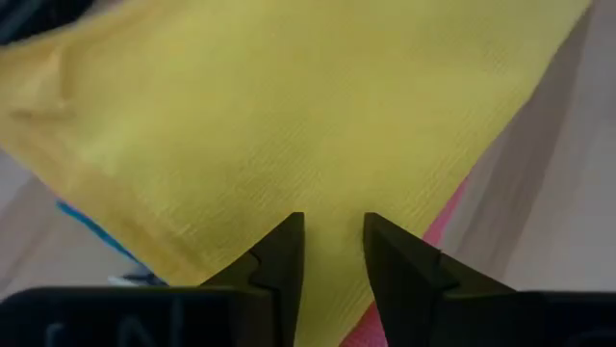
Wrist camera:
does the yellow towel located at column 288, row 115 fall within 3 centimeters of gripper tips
No
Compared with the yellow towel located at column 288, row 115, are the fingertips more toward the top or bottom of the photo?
Bottom
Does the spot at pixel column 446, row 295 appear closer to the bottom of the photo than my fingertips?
Yes
